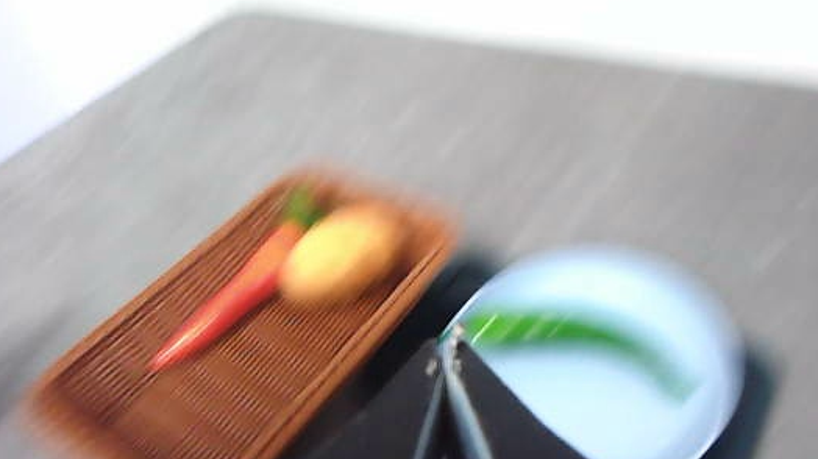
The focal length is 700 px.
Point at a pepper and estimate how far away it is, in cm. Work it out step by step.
Location: (256, 280)
Edge pixels: (186, 356), (314, 205)
Size in the image = √((314 - 186)² + (356 - 205)²) = 198 px
Physical size ≈ 15.7 cm
Depth = focal length · physical size / size in the image = 700 · 15.7 / 198 = 55.5 cm
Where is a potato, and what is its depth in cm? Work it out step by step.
Location: (350, 249)
Edge pixels: (287, 297), (396, 216)
Size in the image = √((396 - 287)² + (297 - 216)²) = 136 px
Physical size ≈ 10.8 cm
Depth = focal length · physical size / size in the image = 700 · 10.8 / 136 = 55.6 cm
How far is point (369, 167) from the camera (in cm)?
72.2
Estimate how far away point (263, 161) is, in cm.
75.6
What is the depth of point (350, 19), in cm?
96.1
